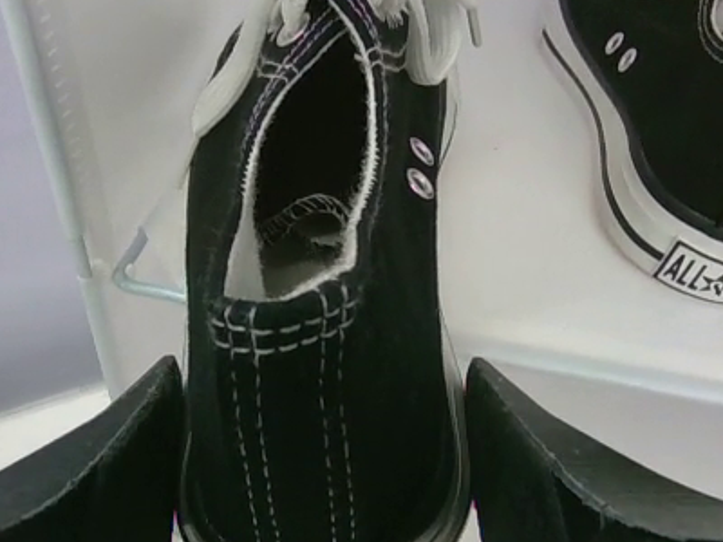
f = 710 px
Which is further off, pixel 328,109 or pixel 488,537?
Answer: pixel 328,109
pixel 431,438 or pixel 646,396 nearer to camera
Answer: pixel 431,438
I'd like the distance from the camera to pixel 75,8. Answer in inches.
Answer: 7 inches
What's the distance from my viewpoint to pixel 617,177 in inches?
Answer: 9 inches
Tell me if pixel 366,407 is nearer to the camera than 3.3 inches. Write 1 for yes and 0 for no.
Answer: 0
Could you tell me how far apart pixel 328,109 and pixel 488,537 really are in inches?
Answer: 3 inches
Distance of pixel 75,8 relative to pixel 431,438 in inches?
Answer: 5 inches
